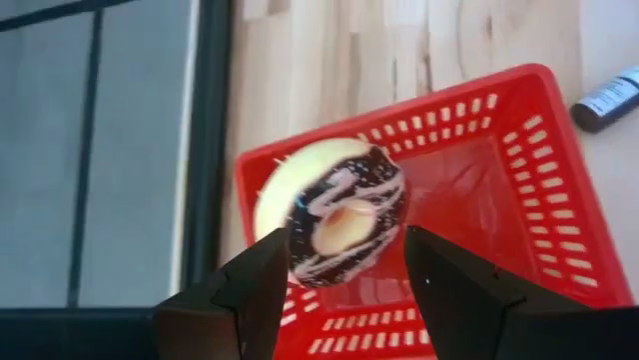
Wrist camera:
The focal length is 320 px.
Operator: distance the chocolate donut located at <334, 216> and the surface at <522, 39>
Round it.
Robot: 15 centimeters.
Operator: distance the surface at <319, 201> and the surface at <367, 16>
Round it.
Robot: 15 centimeters.
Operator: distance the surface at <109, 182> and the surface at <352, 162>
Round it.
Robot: 165 centimeters.
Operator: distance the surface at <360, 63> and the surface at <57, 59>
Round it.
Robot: 214 centimeters.
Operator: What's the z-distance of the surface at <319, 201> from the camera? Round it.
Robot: 15 centimeters.
